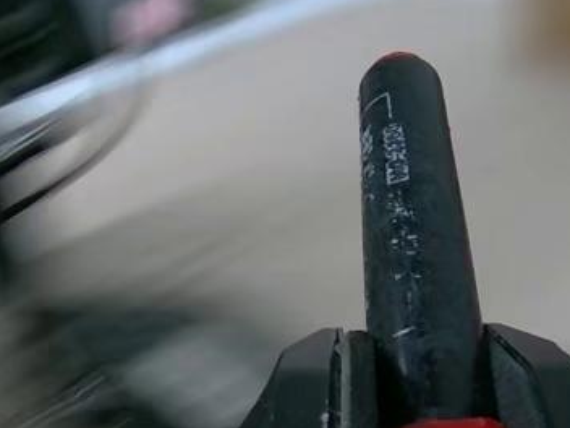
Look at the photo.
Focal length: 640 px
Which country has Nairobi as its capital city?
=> Kenya
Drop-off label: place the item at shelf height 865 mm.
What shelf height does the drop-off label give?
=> 865 mm
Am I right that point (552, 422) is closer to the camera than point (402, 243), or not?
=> yes
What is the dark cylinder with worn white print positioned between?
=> The gripper's jaws
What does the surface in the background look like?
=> A plain, pale, blurry surface
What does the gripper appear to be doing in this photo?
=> Holding a marker-like object
